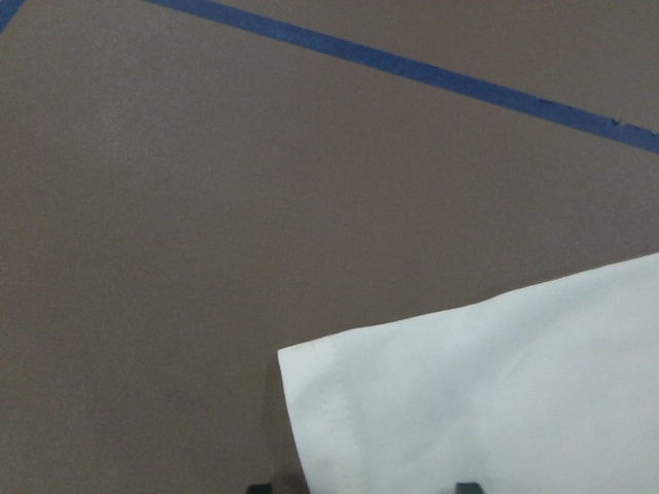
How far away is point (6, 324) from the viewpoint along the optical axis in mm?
166

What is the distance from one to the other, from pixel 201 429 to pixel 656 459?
0.476 feet

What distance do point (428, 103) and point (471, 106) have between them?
17 mm

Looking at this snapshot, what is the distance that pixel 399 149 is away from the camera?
18.8 cm

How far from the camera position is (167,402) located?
157 mm

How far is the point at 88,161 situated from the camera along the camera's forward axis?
0.614 feet

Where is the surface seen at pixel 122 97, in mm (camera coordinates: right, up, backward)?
(-86, 63, -197)

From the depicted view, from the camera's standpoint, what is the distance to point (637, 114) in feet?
0.633

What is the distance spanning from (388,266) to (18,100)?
16.6cm

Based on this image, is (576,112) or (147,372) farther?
(576,112)

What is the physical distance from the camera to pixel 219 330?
165 mm

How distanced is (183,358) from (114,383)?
0.024 metres

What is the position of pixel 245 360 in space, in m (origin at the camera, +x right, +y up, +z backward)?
(-0.029, -0.037, -0.162)

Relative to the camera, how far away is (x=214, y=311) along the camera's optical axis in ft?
0.549

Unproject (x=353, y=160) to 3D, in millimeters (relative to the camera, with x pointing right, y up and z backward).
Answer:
(9, 35, -187)

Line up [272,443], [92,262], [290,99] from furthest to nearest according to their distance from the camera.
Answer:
[290,99]
[92,262]
[272,443]

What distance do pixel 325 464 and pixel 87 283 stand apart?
0.341 ft

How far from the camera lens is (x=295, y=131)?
191 millimetres

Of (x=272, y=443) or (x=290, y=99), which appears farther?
(x=290, y=99)

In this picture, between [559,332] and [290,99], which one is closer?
[559,332]

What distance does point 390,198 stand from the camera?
0.594 ft

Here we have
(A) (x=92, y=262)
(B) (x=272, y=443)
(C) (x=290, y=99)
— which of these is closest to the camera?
(B) (x=272, y=443)

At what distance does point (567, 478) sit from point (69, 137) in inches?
8.53
